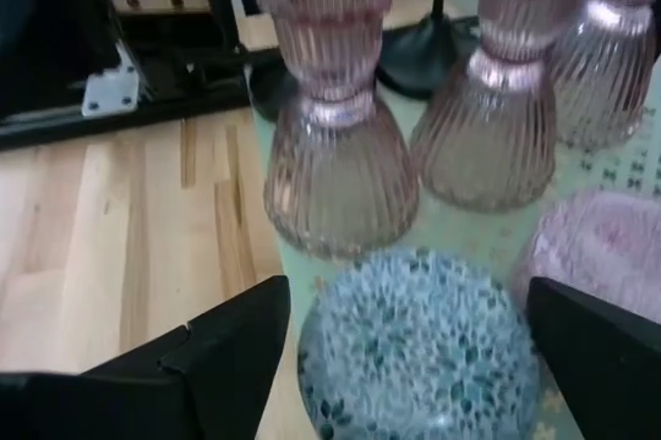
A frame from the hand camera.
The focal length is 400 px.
What translation, sideways and vertical only, points the jaws at the pale-green perforated tray at pixel x=649, y=159, in cm? Just the number. Positive means left and up.
(-12.3, +2.0)
How far ahead along the tool axis is the pale-green perforated tray at pixel x=649, y=159 from the TCP, in cm? Just the number.
9.5
